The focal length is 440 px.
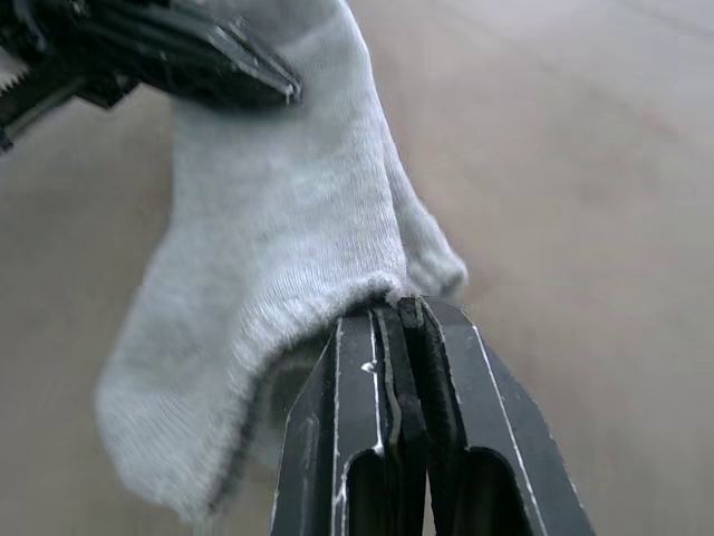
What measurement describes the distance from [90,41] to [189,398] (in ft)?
0.401

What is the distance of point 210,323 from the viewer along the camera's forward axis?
119 mm

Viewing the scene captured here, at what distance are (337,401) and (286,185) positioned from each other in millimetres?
91

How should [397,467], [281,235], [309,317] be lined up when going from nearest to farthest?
[397,467]
[309,317]
[281,235]

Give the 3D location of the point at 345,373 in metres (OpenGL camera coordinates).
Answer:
(-0.002, -0.017, -0.067)

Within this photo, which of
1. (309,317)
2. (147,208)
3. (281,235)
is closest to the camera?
(309,317)

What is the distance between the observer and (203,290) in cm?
12.9

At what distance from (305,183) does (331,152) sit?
1.4 centimetres

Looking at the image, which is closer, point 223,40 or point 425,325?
point 425,325

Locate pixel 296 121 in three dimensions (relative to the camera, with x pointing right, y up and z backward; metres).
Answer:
(-0.021, 0.050, -0.151)

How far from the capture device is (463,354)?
69 millimetres

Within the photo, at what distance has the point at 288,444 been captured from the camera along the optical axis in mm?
60

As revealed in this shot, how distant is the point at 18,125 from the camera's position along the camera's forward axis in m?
0.139

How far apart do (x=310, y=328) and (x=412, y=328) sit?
2.2 centimetres

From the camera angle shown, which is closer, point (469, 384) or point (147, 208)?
point (469, 384)

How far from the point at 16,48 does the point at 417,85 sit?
0.442ft

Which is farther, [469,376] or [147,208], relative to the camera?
[147,208]

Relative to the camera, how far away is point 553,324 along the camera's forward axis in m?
0.103

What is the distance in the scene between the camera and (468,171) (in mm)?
131

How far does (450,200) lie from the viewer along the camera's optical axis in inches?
5.02

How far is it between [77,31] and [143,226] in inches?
2.69

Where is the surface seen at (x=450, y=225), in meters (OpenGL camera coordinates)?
(0.026, 0.012, -0.123)

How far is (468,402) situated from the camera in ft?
0.203
